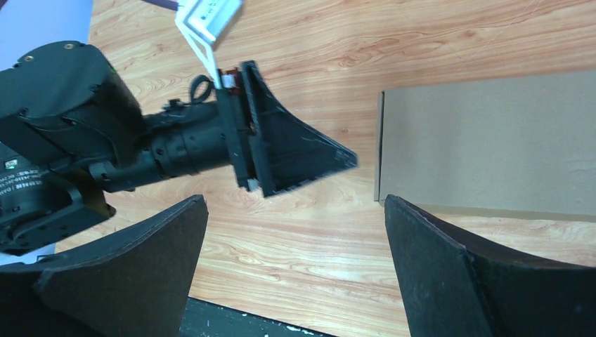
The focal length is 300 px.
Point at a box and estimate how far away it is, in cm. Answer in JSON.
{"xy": [487, 142], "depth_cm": 30.1}
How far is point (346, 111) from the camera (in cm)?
40.6
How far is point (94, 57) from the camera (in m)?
0.169
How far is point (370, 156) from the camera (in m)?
0.382
